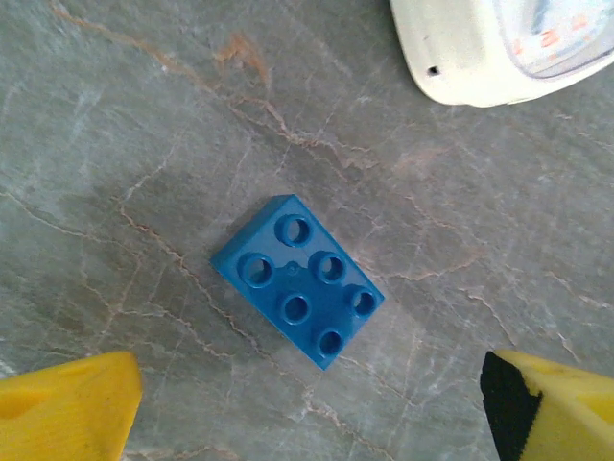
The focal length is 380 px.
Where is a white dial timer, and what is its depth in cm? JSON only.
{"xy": [499, 48], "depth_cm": 11.1}
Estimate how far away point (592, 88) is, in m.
0.186
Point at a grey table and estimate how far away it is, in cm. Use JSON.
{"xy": [144, 144], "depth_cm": 11.4}
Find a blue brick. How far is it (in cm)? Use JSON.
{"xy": [297, 280], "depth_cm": 11.3}
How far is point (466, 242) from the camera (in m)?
0.162
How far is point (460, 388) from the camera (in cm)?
16.6
